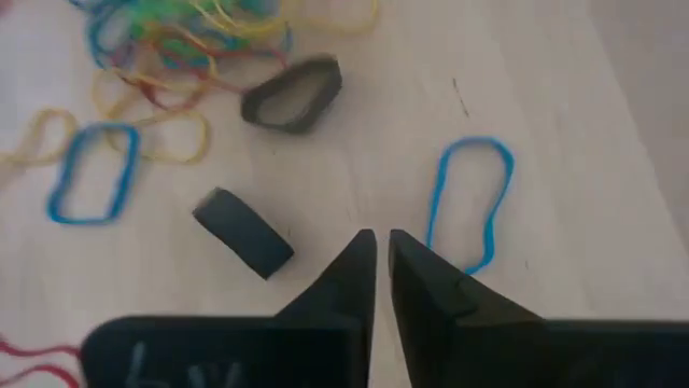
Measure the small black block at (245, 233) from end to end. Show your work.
True size: about 5.0 cm
Edge pixels: (205, 198), (282, 265)
Apparent size = sqrt((282 - 205)^2 + (265 - 198)^2) = 102 px
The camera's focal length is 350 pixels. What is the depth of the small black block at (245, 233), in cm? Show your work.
Distance = focal length * true size / apparent size = 350 * 5.0 / 102 = 17.2 cm
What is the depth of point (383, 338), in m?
0.172
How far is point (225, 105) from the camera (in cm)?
19.5
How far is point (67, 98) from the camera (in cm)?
20.8
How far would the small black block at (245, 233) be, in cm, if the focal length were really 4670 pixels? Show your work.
Distance = focal length * true size / apparent size = 4670 * 5.0 / 102 = 228.9 cm
